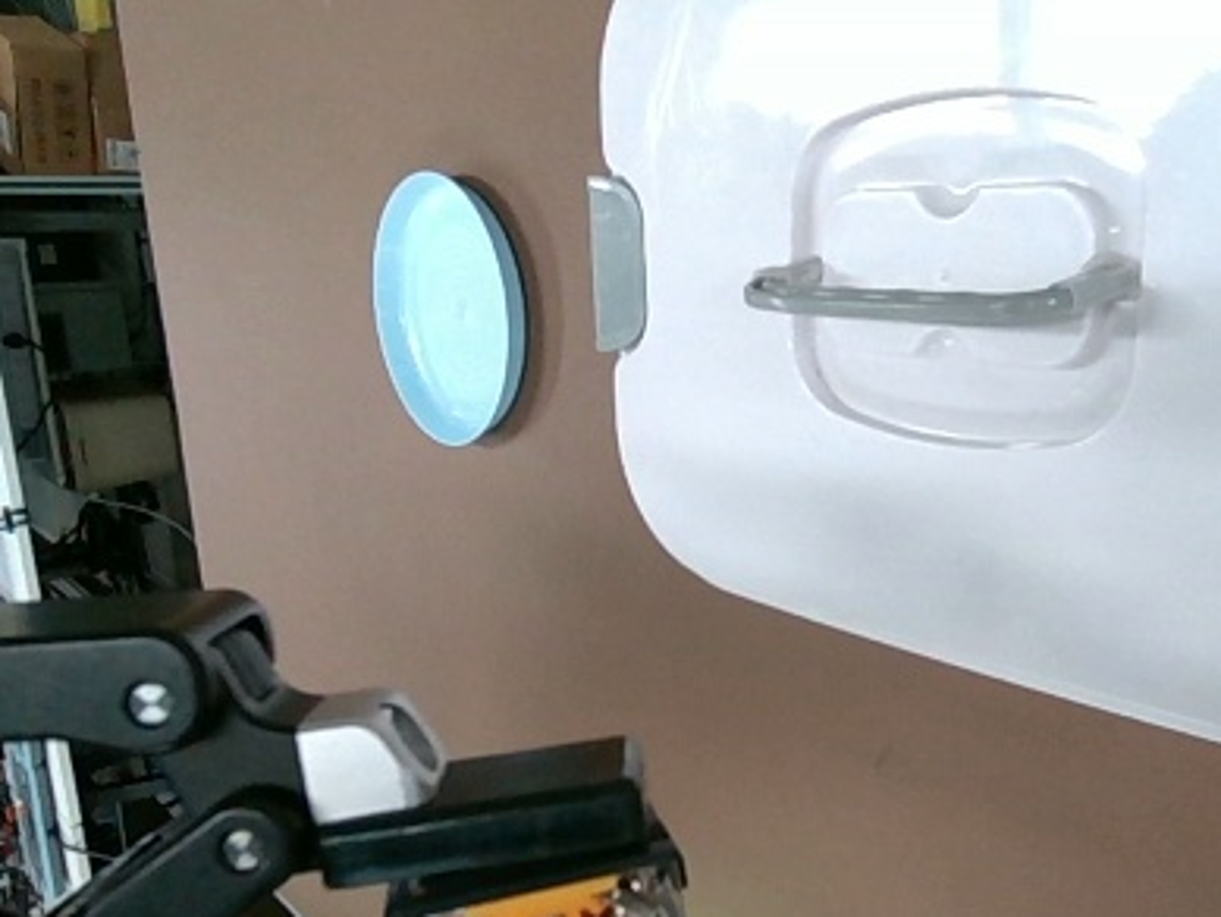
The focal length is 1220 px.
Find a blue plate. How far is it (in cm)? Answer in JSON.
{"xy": [444, 271], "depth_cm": 84.0}
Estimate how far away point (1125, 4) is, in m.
0.29
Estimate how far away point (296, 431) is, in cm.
111.7
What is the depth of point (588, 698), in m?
0.84
